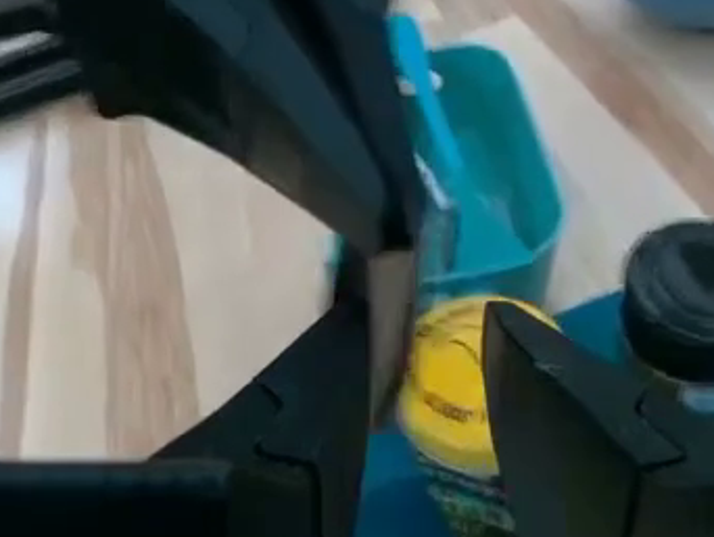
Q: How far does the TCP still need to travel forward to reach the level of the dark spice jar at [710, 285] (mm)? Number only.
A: 71
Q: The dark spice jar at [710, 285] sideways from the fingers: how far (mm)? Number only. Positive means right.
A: 84
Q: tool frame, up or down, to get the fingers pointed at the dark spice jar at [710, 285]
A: down
